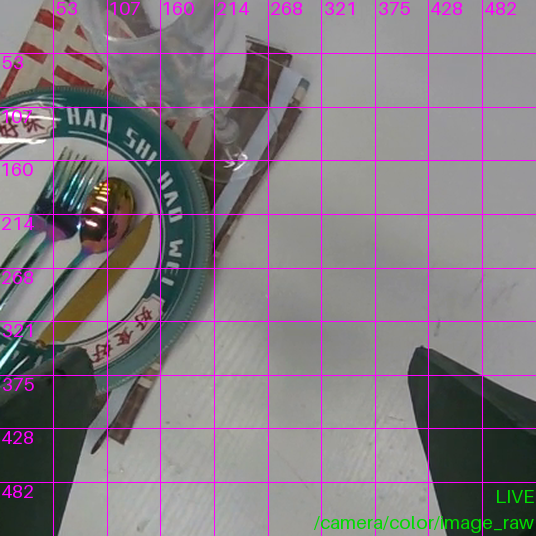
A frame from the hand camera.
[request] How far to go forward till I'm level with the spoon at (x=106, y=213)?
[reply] Approximately 18.9 cm
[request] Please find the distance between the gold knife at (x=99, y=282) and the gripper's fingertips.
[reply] Approximately 24.7 cm
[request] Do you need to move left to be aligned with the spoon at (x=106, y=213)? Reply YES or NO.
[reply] YES
